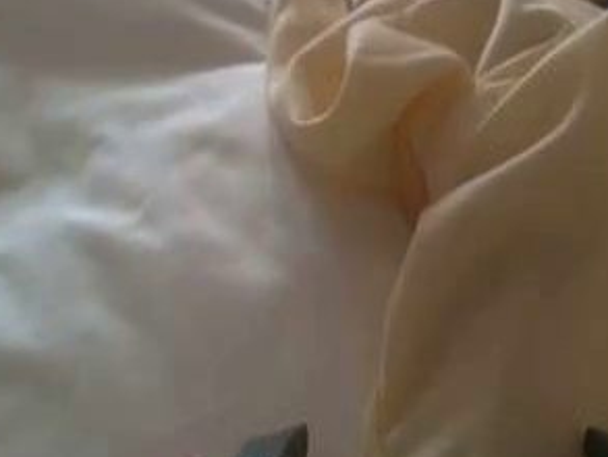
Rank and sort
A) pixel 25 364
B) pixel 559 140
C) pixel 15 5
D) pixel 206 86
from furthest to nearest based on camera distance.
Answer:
pixel 15 5, pixel 206 86, pixel 25 364, pixel 559 140

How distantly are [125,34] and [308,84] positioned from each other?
0.155 m

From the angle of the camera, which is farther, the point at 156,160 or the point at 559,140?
the point at 156,160

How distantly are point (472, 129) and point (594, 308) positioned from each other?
6.6cm

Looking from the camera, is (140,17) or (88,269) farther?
(140,17)

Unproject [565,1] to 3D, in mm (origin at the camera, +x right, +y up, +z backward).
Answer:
(107, 70, -263)

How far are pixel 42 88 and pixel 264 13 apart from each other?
0.121m

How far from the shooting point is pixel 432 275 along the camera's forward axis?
218 mm

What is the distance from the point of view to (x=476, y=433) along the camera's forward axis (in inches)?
8.00

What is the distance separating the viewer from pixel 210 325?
0.256m

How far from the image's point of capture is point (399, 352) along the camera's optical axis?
21.7 centimetres

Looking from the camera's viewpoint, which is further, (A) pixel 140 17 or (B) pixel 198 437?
(A) pixel 140 17

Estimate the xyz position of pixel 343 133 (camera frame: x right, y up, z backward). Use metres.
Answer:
(0.016, 0.027, -0.260)

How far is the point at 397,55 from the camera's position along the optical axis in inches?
10.05

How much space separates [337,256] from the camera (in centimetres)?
25.8

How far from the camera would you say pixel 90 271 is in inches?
11.32

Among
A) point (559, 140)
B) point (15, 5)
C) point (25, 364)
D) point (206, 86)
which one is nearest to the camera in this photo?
point (559, 140)

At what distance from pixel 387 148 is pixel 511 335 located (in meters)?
0.079

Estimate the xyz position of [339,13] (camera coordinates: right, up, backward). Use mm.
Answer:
(18, 79, -332)

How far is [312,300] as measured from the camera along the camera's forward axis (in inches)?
9.85

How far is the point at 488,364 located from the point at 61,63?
11.13 inches

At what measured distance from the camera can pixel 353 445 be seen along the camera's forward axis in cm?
21.8
